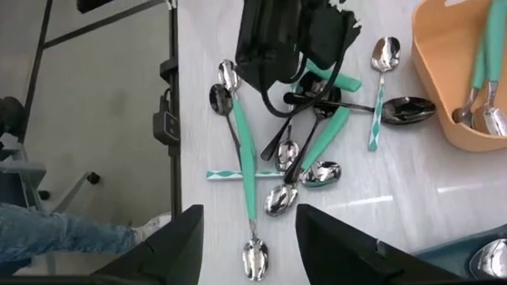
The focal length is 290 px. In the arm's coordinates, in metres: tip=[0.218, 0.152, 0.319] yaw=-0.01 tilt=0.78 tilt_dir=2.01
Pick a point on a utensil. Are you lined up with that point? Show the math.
Utensil: pixel (387, 48)
Where the gripper would land if lowered vertically: (325, 250)
Offset right in the picture: about 0.120 m
Offset up in the picture: about 0.283 m
Picture right, in the arm's axes = (cos(yaw), sin(yaw)) = (cos(-0.01), sin(-0.01)) = (1.000, -0.010)
Picture up, in the arm's axes = (-sin(yaw), cos(yaw)) = (0.010, 1.000)
Move = offset right * picture right + offset up * picture up = 0.120 * (1.000, -0.010) + 0.283 * (0.010, 1.000) = (0.123, 0.282) m
New position = tip + move = (0.218, 0.152) + (0.123, 0.282) = (0.341, 0.434) m
Distance to move = sqrt(0.123^2 + 0.282^2) = 0.308 m
Lined up (within 0.02 m)? 0.308 >= 0.02, so no
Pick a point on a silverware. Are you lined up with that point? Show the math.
Silverware: pixel (220, 96)
Where the gripper would land if lowered vertically: (325, 250)
Offset right in the picture: about -0.141 m
Offset up in the picture: about 0.256 m
Picture right, in the arm's axes = (cos(yaw), sin(yaw)) = (cos(-0.01), sin(-0.01)) = (1.000, -0.010)
Picture up, in the arm's axes = (-sin(yaw), cos(yaw)) = (0.010, 1.000)
Move = offset right * picture right + offset up * picture up = -0.141 * (1.000, -0.010) + 0.256 * (0.010, 1.000) = (-0.138, 0.257) m
New position = tip + move = (0.218, 0.152) + (-0.138, 0.257) = (0.080, 0.409) m
Distance to move = sqrt((-0.138)^2 + 0.257^2) = 0.292 m
Lined up (within 0.02 m)? 0.292 >= 0.02, so no
